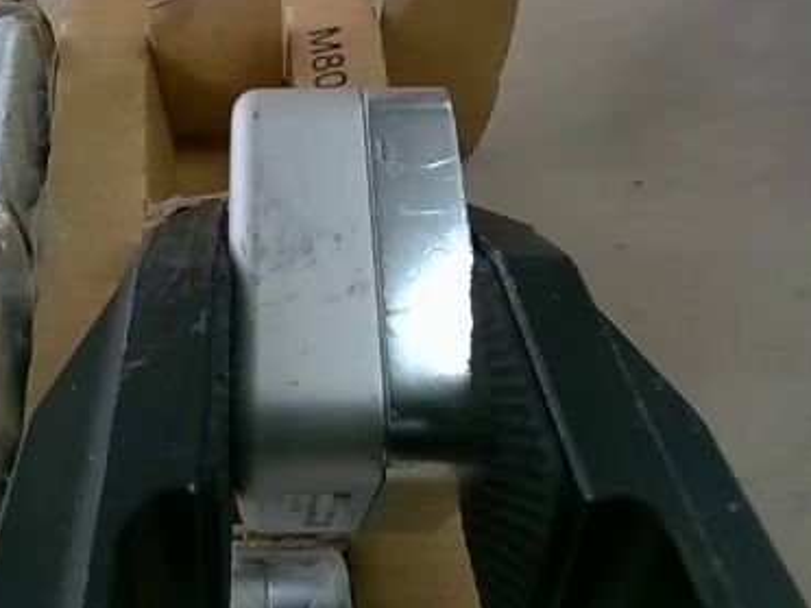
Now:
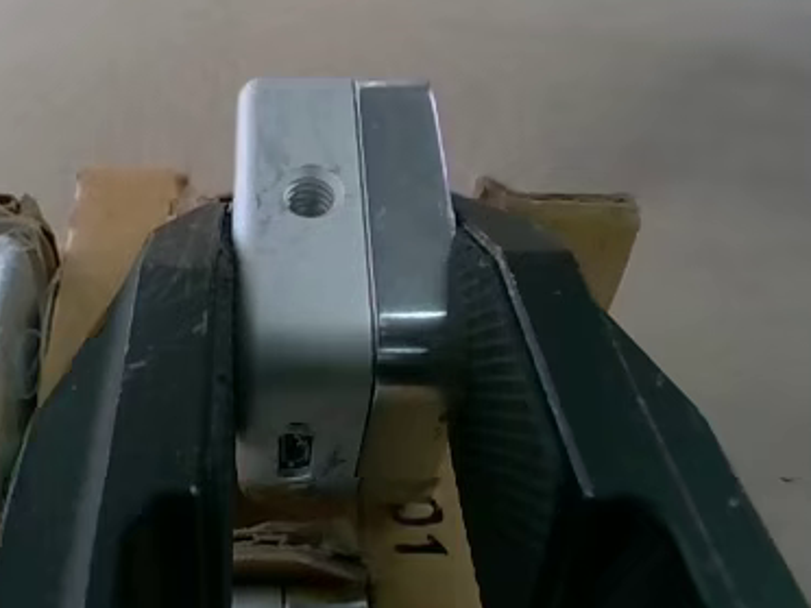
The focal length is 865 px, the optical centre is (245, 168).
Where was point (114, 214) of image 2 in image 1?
[97, 5]
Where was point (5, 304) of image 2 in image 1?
[19, 64]
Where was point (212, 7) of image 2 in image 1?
out of view
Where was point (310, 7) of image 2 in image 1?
out of view
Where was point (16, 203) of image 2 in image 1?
out of view
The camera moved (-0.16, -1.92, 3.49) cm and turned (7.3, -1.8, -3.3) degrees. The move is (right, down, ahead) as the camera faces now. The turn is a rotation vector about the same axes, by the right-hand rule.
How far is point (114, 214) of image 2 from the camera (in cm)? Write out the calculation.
Match in image 1: (97, 5)
Lens distortion: small
With the camera's turn undone = (97, 5) rotated by (-7.3, 1.8, 3.3) degrees = (133, 110)
Parallax in y = 110 - 214 = -104 px
Pixels from centre = 110 - 168 = -58 px
Depth = (focal length · move down - pixels from centre · move ahead) / parallax = (865 · (-1.92) - (-58) · 3.49) / (-104) = (-1660.8 - (-202.42)) / (-104) = -1458.38 / (-104) = 14.0 cm
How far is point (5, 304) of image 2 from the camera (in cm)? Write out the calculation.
Match in image 1: (19, 64)
Lens distortion: small
With the camera's turn undone = (19, 64) rotated by (-7.3, 1.8, 3.3) degrees = (53, 163)
Parallax in y = 163 - 304 = -141 px
Pixels from centre = 163 - 168 = -5 px
Depth = (focal length · move down - pixels from centre · move ahead) / parallax = (865 · (-1.92) - (-5) · 3.49) / (-141) = (-1660.8 - (-17.45)) / (-141) = -1643.35 / (-141) = 11.7 cm
